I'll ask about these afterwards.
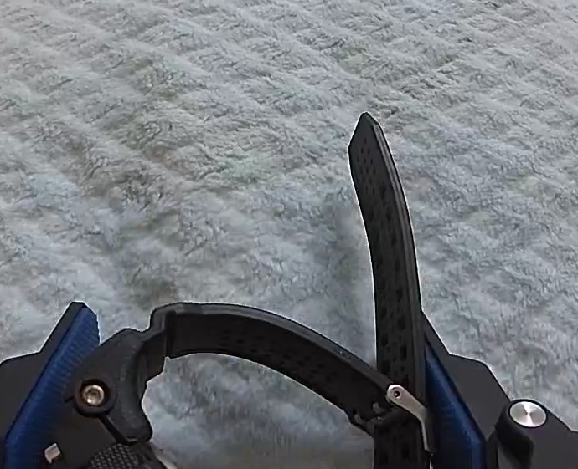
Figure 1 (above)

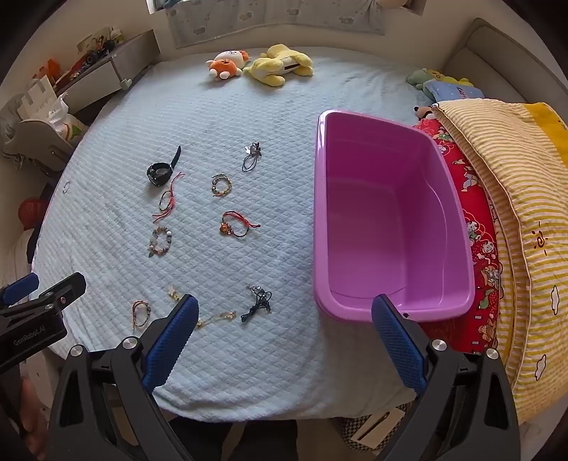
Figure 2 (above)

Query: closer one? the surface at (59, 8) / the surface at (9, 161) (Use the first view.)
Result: The surface at (9, 161).
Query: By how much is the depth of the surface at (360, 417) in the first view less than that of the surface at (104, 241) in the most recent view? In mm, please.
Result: 334 millimetres.
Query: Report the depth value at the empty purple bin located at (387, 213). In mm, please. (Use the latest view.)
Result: About 474 millimetres.
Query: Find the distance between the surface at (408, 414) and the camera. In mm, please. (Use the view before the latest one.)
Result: About 91 millimetres.
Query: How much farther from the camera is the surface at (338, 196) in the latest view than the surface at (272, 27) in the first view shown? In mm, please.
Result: 305 millimetres.
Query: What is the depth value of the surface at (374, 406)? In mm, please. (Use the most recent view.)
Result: About 325 millimetres.
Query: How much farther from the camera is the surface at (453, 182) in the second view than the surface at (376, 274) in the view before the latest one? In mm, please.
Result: 175 millimetres.
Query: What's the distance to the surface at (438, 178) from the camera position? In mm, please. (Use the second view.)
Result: About 326 millimetres.
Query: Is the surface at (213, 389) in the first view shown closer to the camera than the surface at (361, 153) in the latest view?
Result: Yes.
